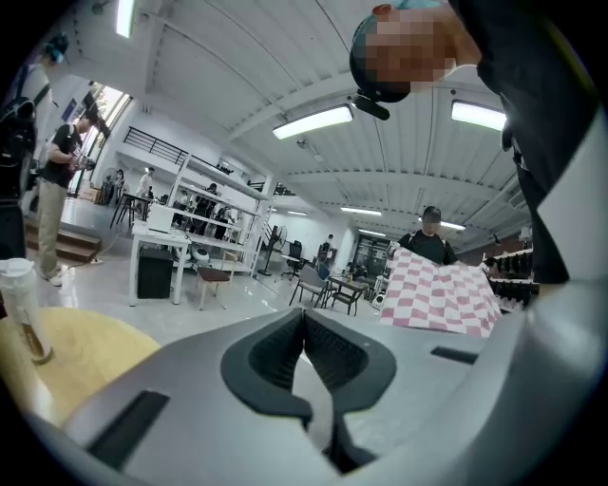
Report the depth value at the spot at pixel (376, 268).
A: 15.5 ft
B: 30.1 ft
A
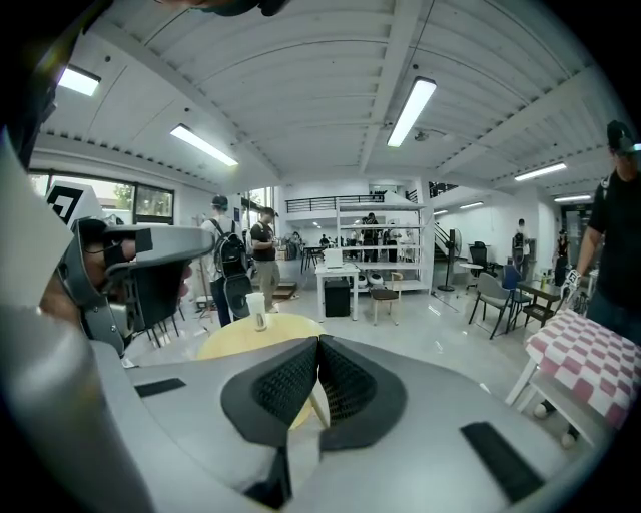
Report the depth value at the spot at pixel (400, 307).
A: 7.7 ft
B: 3.8 ft
A
